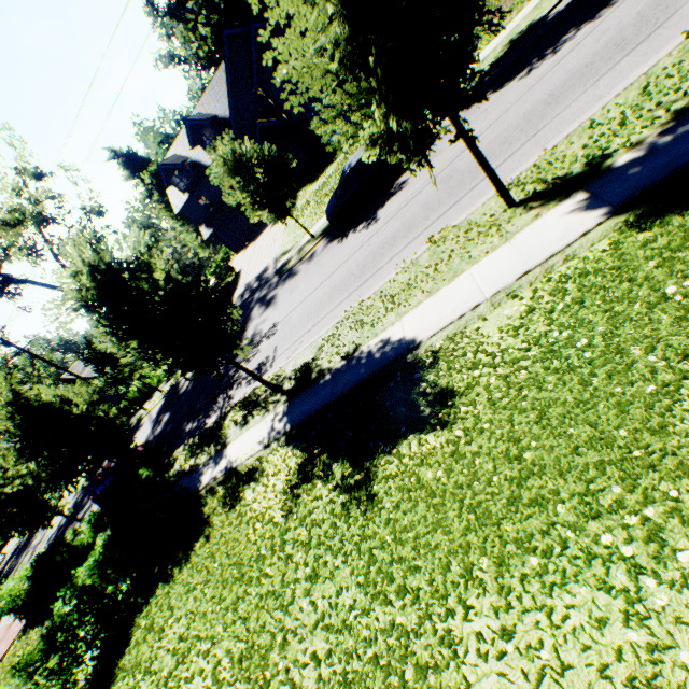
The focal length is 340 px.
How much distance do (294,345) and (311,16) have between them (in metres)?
8.93

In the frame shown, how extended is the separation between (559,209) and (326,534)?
22.2ft

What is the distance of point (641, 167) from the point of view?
532cm

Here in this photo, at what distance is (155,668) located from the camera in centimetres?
641

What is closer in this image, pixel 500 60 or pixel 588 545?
pixel 588 545

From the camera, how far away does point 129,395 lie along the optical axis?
3147 cm

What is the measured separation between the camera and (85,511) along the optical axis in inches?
901

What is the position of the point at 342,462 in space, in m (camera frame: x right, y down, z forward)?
(-0.03, 2.15, 6.29)

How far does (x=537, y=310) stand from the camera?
17.1 ft

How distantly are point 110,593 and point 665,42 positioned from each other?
690 inches

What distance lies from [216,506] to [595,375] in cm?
902

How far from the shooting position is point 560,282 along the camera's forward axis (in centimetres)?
513

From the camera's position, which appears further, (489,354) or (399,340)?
(399,340)

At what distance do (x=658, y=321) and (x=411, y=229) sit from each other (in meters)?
7.61

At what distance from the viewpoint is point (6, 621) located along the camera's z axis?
2128 cm

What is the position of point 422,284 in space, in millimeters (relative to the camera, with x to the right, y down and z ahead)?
(1816, -1390, 8016)

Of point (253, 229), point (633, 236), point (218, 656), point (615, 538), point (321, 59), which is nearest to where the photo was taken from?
point (615, 538)

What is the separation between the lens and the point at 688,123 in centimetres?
514

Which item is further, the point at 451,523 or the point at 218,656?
the point at 218,656

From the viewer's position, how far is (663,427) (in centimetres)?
307

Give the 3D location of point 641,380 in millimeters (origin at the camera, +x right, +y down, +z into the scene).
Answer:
(2971, 361, 3451)

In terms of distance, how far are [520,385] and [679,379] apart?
153cm

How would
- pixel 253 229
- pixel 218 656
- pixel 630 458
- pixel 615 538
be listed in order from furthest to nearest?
pixel 253 229, pixel 218 656, pixel 630 458, pixel 615 538
